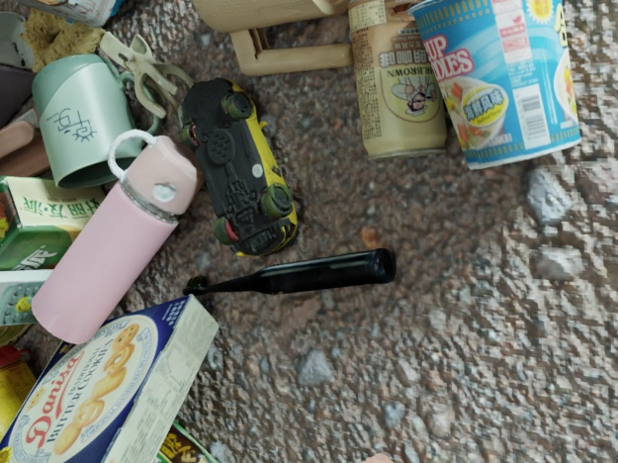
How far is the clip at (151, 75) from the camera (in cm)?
81.9
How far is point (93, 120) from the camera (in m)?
0.79
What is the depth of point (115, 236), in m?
0.77
